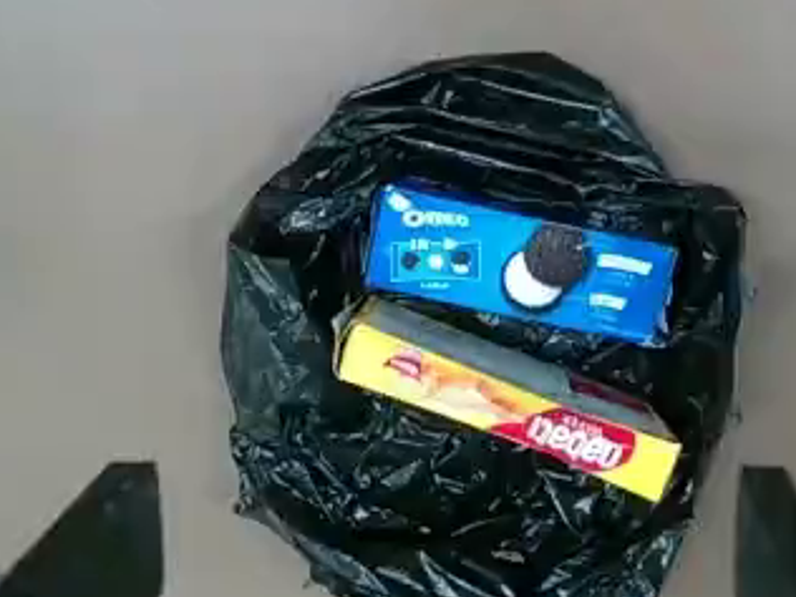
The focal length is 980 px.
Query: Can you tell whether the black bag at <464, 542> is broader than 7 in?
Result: Yes
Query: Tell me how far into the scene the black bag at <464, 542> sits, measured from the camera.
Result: 637 mm
